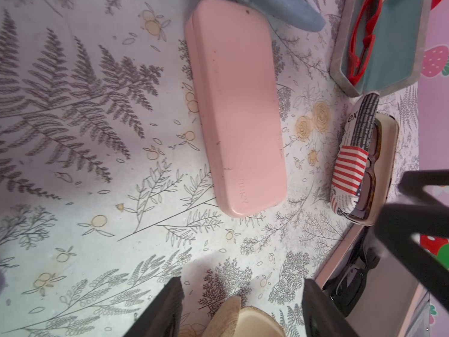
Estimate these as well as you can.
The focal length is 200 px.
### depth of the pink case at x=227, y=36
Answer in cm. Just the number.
15.7

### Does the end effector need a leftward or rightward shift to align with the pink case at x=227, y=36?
left

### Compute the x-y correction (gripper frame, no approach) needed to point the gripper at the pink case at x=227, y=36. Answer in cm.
left: 1.6 and up: 10.5

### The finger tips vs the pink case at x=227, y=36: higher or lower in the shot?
lower

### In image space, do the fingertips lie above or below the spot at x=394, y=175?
below

